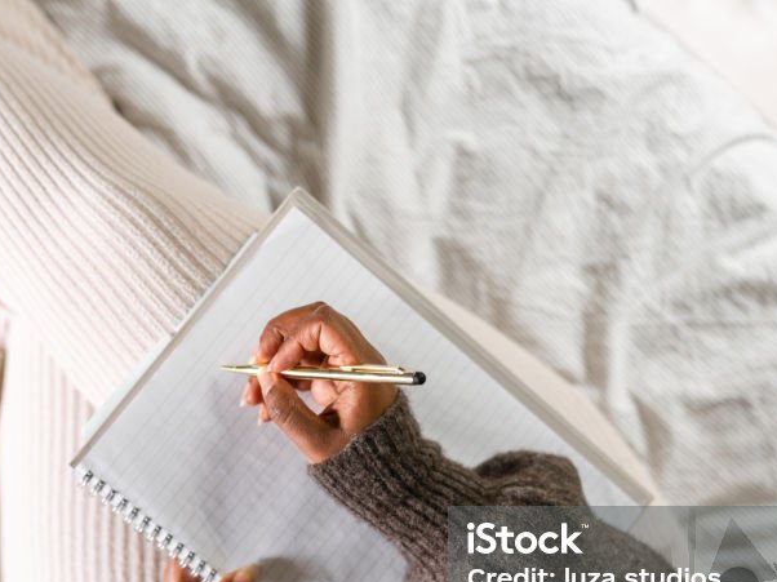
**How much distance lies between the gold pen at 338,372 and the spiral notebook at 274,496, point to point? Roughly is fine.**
0.15 m

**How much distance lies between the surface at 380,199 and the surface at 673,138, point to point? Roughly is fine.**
0.27 m

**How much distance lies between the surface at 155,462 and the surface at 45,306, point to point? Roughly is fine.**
0.21 m

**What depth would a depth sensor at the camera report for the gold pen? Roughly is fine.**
0.70 m

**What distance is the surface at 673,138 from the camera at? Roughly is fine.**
1.13 m

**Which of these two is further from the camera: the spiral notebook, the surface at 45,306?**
the surface at 45,306

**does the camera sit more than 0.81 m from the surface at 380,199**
yep

